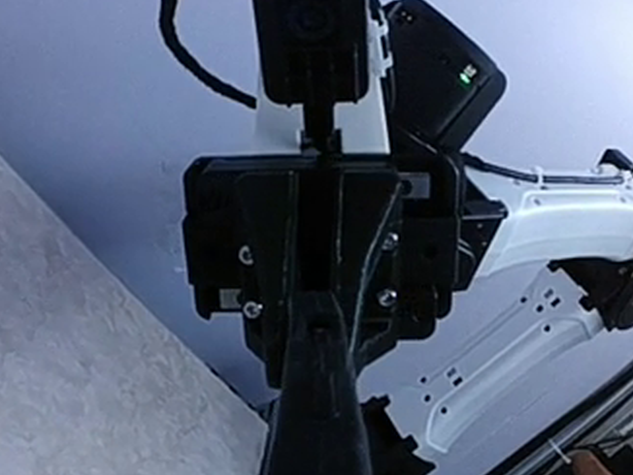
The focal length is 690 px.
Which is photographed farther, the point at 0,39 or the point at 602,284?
the point at 0,39

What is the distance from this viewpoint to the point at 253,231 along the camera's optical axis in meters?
0.23

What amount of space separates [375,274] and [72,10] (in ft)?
2.08

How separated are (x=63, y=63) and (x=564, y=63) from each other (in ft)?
1.86

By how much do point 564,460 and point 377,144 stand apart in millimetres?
710

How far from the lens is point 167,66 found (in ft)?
2.41

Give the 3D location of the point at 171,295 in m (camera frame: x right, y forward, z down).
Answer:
(-0.170, 0.796, 0.068)

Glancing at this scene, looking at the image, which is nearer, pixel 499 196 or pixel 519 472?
pixel 499 196

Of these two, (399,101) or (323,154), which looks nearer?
(323,154)

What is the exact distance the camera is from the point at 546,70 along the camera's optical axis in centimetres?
72.0

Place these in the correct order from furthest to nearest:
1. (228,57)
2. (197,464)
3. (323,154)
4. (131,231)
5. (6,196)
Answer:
(131,231) → (228,57) → (6,196) → (197,464) → (323,154)

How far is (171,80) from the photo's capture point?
2.419 ft

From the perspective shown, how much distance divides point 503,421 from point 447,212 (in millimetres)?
650

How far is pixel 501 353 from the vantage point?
594 mm

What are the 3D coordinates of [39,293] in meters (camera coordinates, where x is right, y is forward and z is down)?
(-0.241, 0.566, 0.048)

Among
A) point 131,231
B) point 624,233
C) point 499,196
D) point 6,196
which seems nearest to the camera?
point 499,196

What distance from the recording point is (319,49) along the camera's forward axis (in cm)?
21.1

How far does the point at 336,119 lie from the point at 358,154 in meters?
0.02

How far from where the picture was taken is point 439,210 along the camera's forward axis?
0.25 metres

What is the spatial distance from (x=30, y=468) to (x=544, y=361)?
43.1cm

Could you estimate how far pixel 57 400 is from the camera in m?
0.48

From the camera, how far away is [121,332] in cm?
63.7

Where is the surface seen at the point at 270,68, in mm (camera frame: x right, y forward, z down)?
(-14, 215, -54)
